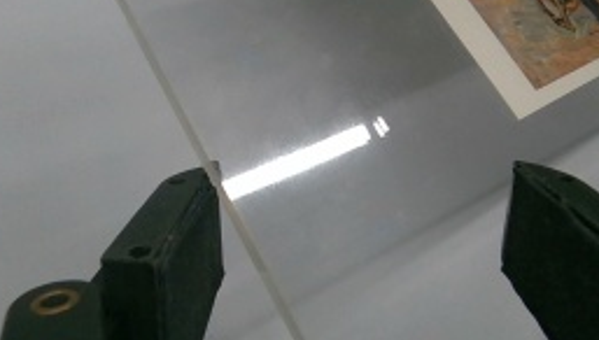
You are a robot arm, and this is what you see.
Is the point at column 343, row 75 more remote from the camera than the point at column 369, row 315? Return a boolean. true
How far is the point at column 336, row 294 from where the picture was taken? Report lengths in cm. 15.9
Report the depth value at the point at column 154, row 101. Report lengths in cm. 18.0
